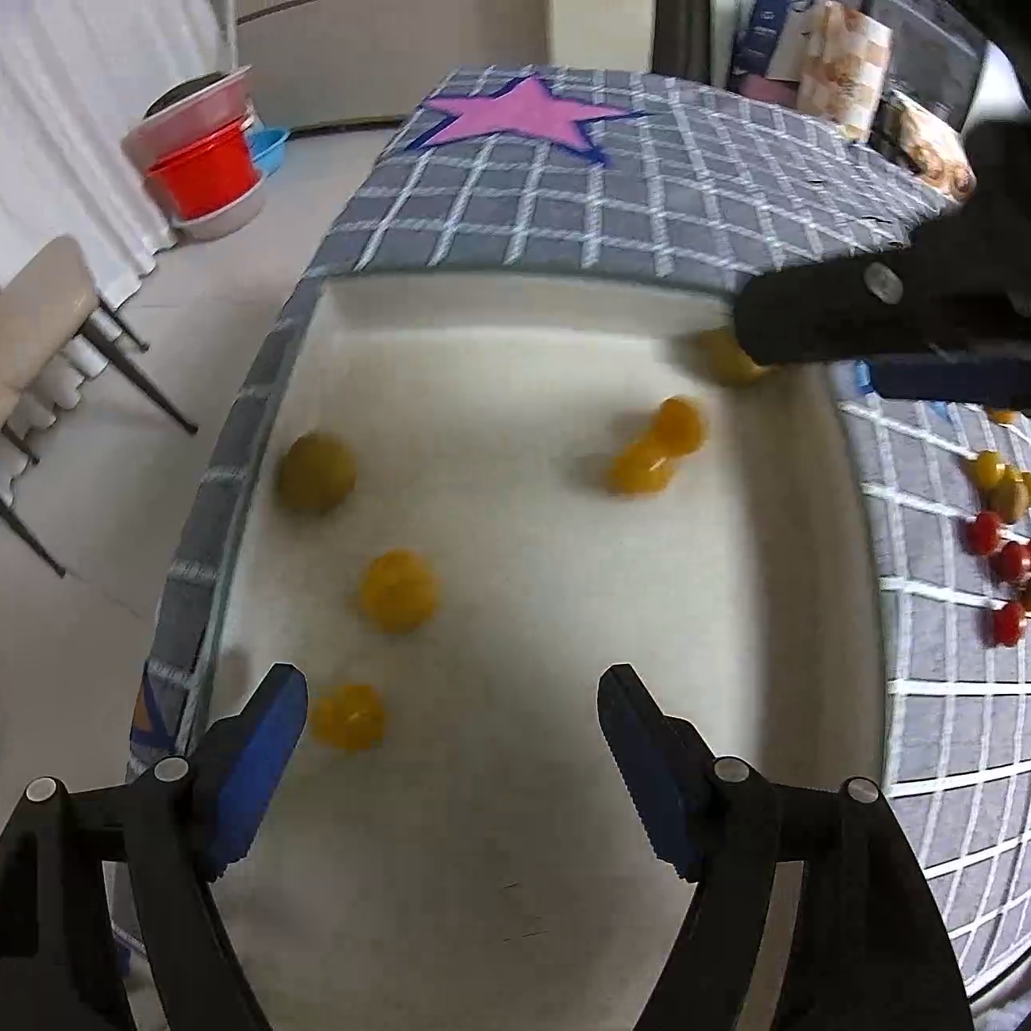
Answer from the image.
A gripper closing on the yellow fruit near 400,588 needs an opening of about 2.4 cm.
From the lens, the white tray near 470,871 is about 12.7 cm away.
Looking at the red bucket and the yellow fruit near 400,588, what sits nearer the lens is the yellow fruit.
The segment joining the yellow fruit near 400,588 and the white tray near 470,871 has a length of 9.3 cm.
